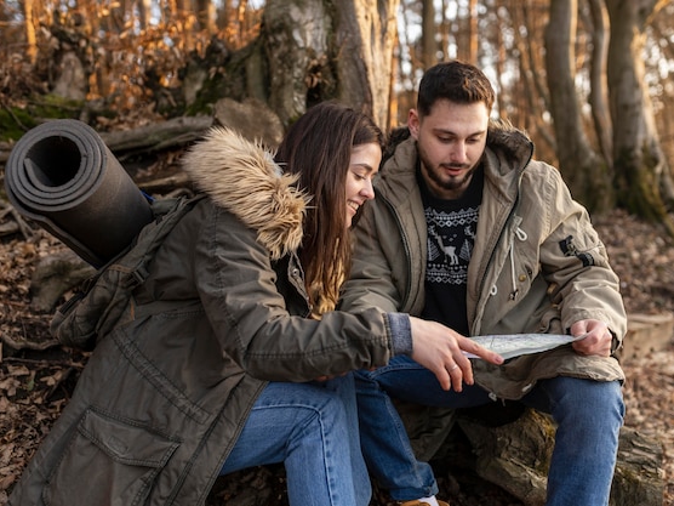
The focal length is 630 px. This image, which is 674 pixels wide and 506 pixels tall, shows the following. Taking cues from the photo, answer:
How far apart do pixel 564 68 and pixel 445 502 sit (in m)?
8.00

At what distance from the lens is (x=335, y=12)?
15.4 ft

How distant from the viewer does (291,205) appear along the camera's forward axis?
90.9 inches

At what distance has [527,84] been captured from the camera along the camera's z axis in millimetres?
16582

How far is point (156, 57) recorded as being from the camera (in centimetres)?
554

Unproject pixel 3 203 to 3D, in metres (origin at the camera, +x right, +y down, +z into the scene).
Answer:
(-2.26, -0.34, 4.34)

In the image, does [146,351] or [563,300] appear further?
[563,300]

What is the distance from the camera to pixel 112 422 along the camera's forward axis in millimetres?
2231

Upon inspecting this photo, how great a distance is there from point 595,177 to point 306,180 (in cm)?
770

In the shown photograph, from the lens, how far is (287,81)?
4.62 m

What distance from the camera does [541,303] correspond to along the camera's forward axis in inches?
121

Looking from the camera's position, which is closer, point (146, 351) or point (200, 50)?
point (146, 351)

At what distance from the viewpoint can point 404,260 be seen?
317 centimetres

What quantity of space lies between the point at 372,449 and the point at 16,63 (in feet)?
14.8

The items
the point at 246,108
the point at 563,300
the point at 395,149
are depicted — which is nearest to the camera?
the point at 563,300

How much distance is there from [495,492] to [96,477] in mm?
2133

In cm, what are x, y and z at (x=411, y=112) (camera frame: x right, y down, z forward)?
(40, -75, 338)

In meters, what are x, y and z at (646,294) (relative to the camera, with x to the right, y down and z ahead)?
(3.70, 0.49, 7.46)

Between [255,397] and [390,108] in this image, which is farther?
[390,108]

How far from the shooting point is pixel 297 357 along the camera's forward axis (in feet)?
6.76

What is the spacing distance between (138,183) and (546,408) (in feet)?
10.2

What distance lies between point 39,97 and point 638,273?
6.83m

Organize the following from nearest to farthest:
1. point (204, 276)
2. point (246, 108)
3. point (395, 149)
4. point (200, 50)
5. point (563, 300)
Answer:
point (204, 276) < point (563, 300) < point (395, 149) < point (246, 108) < point (200, 50)
